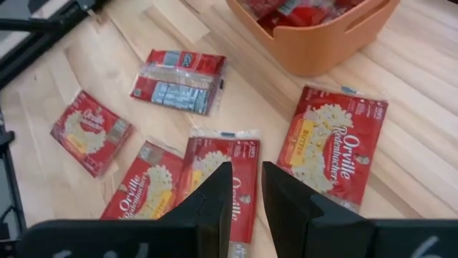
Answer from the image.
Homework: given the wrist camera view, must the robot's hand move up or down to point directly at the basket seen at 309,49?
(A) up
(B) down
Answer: A
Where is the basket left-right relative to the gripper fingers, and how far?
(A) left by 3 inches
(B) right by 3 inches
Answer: B
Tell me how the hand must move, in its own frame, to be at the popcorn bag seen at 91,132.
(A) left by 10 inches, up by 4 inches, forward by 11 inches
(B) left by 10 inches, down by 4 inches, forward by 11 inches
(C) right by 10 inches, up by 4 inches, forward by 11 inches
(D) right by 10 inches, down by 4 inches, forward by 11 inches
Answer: B
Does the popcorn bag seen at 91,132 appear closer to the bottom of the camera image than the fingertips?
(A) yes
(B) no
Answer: B
